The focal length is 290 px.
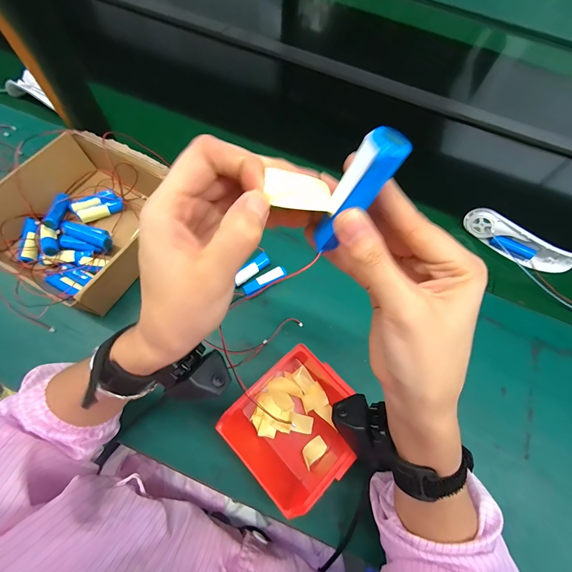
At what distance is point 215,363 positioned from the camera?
23.2cm

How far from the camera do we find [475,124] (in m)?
0.804

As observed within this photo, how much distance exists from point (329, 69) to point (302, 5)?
3.592ft

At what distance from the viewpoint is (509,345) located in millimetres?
428

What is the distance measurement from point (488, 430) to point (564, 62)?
1.658 meters

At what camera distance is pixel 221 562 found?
9.35 inches

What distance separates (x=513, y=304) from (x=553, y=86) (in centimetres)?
147.6

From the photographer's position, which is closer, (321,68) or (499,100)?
(321,68)

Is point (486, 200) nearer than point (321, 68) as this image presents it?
No

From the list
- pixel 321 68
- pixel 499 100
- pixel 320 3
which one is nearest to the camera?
pixel 321 68

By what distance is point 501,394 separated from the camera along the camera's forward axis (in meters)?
0.399

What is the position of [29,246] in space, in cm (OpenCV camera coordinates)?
(-36.1, -5.5, 40.9)

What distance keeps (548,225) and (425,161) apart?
0.685 meters

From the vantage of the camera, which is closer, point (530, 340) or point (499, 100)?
point (530, 340)

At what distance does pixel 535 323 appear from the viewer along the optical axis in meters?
0.436

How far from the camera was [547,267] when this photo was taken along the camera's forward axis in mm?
488

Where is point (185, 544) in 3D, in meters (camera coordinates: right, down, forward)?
(-0.080, 0.205, 0.230)

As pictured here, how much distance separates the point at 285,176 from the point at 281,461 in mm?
333

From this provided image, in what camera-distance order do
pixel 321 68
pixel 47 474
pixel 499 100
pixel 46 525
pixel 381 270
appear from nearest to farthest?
1. pixel 381 270
2. pixel 46 525
3. pixel 47 474
4. pixel 321 68
5. pixel 499 100

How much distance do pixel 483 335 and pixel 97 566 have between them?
1.686 feet

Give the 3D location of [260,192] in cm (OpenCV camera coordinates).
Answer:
(-1.3, -4.8, 15.0)

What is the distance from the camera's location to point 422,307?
0.475ft

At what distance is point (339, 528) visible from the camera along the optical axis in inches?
13.14
